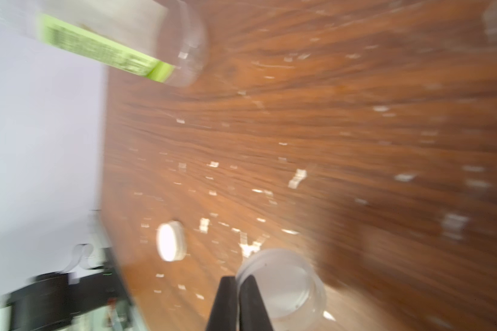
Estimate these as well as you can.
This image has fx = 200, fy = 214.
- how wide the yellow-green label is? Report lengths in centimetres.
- 2.0 centimetres
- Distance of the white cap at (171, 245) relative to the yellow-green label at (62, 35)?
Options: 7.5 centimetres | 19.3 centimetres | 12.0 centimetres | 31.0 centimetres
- 19.3 centimetres
